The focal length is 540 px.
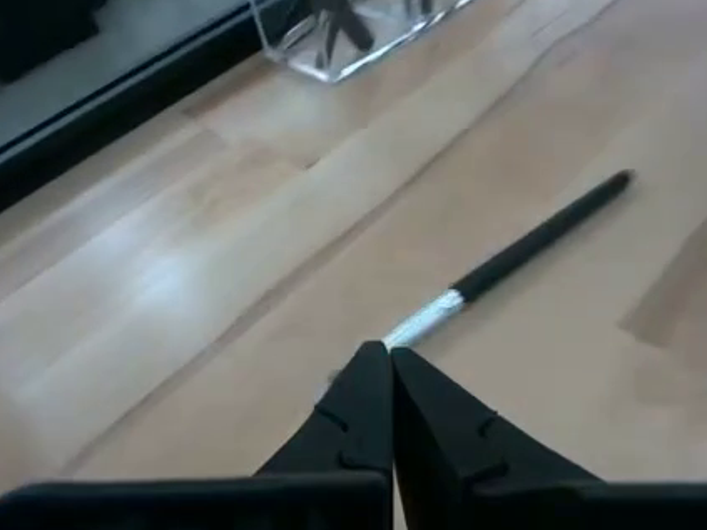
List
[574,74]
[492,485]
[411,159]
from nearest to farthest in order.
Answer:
1. [492,485]
2. [411,159]
3. [574,74]

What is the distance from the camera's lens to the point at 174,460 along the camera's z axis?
0.511 feet

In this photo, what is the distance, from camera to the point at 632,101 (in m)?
0.226

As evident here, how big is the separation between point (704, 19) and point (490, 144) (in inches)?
5.19

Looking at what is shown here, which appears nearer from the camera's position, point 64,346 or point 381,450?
point 381,450

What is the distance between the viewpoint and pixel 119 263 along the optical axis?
21.0cm

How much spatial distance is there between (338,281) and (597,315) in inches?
3.30

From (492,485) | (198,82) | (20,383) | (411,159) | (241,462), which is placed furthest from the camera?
(198,82)

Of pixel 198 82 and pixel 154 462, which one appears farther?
pixel 198 82

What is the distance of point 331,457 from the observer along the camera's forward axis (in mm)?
62

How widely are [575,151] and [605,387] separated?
0.331 ft

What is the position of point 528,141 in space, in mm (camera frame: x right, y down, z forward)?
(71, -50, 220)

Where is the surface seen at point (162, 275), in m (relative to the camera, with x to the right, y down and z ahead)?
(-0.072, 0.004, 0.203)

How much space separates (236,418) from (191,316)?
0.044 metres

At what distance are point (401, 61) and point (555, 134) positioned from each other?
9.0 cm

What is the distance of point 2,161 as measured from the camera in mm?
236

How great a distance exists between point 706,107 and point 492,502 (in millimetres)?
225

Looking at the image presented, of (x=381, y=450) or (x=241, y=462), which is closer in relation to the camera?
(x=381, y=450)

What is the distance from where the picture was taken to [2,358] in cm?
18.9

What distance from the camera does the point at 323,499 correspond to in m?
0.035

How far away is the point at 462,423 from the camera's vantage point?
0.072m

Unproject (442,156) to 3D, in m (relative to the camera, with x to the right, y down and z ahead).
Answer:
(0.036, -0.044, 0.222)

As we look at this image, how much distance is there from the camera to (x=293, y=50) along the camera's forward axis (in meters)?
0.286
